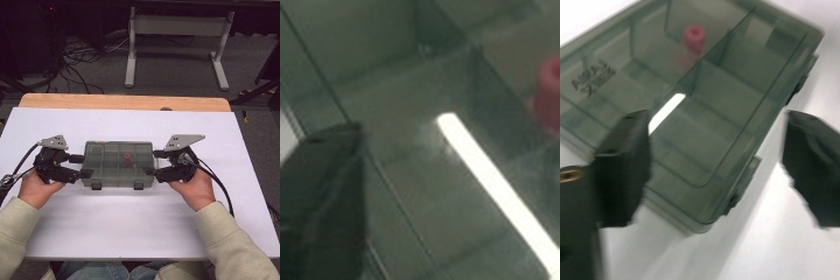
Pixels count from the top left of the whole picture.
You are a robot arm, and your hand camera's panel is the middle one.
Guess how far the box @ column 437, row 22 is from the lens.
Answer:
0.223 metres
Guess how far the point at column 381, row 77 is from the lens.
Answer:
0.253 metres
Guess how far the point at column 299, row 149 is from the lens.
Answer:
0.092 metres
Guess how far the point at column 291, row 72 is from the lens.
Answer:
0.188 metres
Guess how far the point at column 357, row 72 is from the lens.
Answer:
0.249 metres
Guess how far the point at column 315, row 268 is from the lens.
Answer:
0.072 metres
